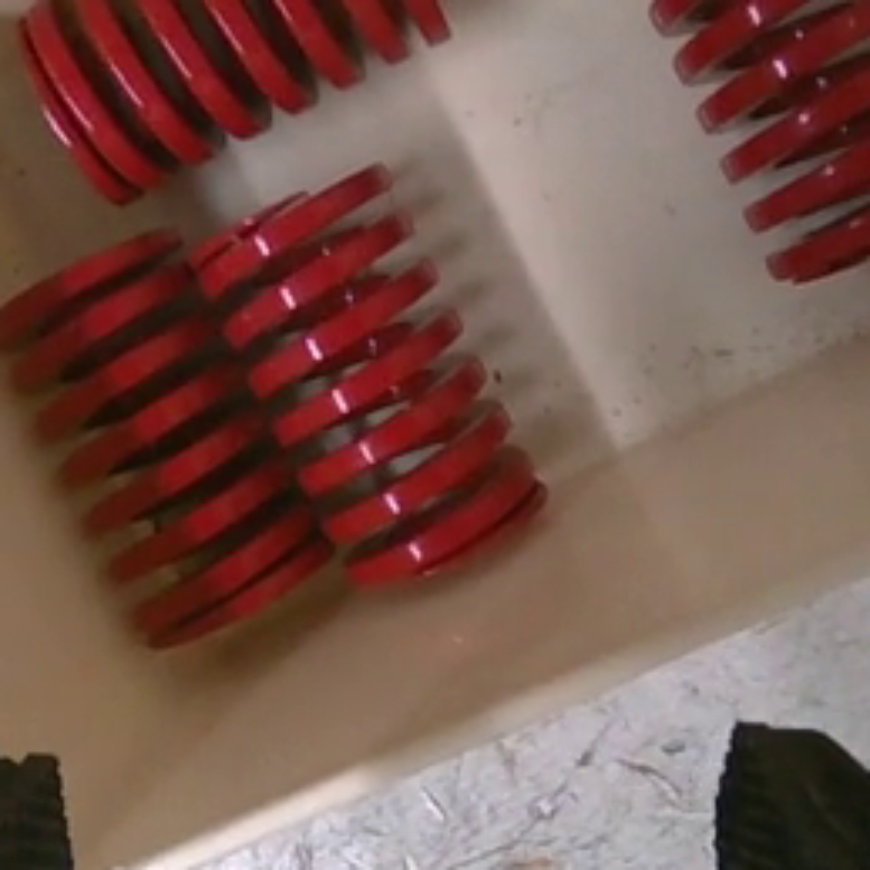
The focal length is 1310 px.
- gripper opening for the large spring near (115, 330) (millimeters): 27
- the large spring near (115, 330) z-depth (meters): 0.173
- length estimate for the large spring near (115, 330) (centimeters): 5.0
